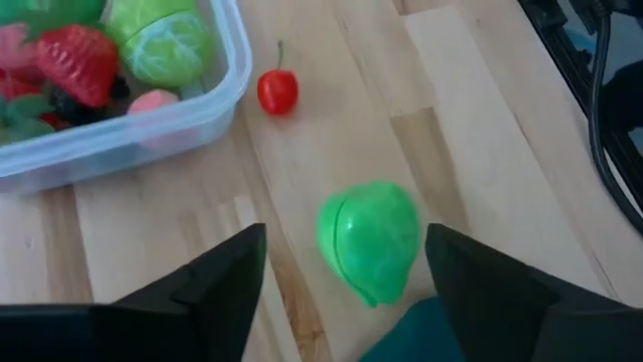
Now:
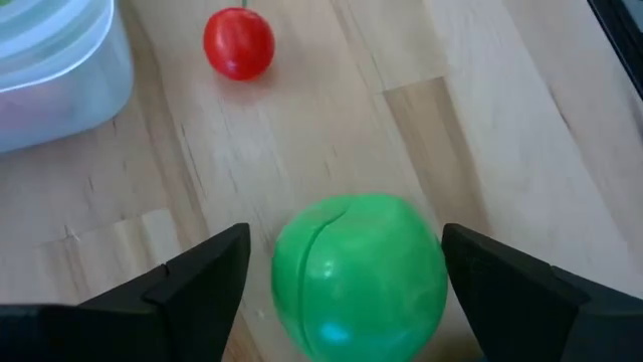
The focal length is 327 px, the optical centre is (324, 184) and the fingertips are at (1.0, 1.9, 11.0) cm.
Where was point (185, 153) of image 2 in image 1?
[259, 160]
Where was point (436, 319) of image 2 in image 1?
[415, 249]
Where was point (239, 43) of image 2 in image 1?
[281, 91]
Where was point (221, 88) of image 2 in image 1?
[268, 119]
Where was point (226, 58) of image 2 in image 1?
[269, 101]
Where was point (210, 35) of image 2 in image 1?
[260, 88]
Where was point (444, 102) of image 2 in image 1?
[433, 124]
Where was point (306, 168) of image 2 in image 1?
[336, 168]
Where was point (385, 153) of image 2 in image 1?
[390, 159]
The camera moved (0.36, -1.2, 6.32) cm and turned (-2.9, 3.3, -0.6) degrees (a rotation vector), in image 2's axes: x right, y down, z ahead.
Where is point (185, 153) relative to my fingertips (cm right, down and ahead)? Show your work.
In image 1: (259, 160)
Lens distortion: small
Without the rotation = (259, 160) rotated by (2.9, -3.3, 0.6) degrees = (239, 142)
Shift in x = 239 - 185 = 54 px
Pixels from centre = 239 - 324 = -85 px
Depth = (focal length * move right - pixels from centre * move ahead) / shift = (327 * 0.36 - (-85) * 6.32) / 54 = (117.72 - (-537.2)) / 54 = 654.92 / 54 = 12.1 cm
Right of the camera = (x - centre x) * depth / focal length = (185 - 324) * 12.1 / 327 = -5.1 cm
Down from the camera = (y - centre y) * depth / focal length = (153 - 184) * 12.1 / 327 = -1.1 cm
From the fingertips = (right, down, depth) - fingertips = (-5.1, -1.1, 12.1) - (1.0, 1.9, 11.0) = (-6.1, -3.0, 1.1) cm
Between the fingers? no
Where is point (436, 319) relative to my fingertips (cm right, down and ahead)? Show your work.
In image 1: (415, 249)
Lens distortion: small
Without the rotation = (415, 249) rotated by (2.9, -3.3, 0.6) degrees = (394, 232)
Shift in y = 232 - 319 = -87 px
Pixels from centre = 232 - 184 = 48 px
Depth = (focal length * move down - pixels from centre * move ahead) / shift = (327 * (-1.2) - 48 * 6.32) / (-87) = (-392.4 - 303.36) / (-87) = -695.76 / (-87) = 8.0 cm
Right of the camera = (x - centre x) * depth / focal length = (436 - 324) * 8.0 / 327 = 2.7 cm
Down from the camera = (y - centre y) * depth / focal length = (319 - 184) * 8.0 / 327 = 3.3 cm
From the fingertips = (right, down, depth) - fingertips = (2.7, 3.3, 8.0) - (1.0, 1.9, 11.0) = (1.7, 1.4, -3.0) cm
Between the fingers? maybe
